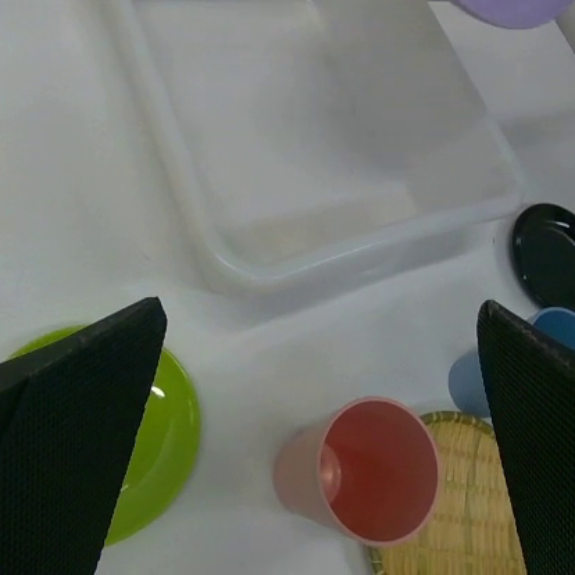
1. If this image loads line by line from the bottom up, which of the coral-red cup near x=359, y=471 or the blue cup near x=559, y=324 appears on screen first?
the coral-red cup
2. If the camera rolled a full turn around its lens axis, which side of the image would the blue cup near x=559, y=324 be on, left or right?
right
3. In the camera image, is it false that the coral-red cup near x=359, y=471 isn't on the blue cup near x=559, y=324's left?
yes
